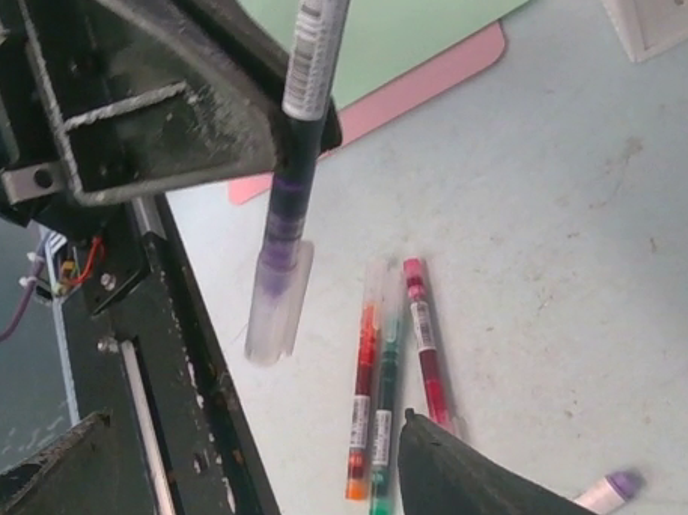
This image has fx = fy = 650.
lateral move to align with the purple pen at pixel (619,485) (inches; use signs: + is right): +6.1
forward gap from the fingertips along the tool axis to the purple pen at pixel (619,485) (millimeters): 47
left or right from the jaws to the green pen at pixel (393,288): right
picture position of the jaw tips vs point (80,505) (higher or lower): higher
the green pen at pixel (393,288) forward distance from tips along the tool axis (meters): 0.188
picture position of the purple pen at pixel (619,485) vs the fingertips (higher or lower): lower
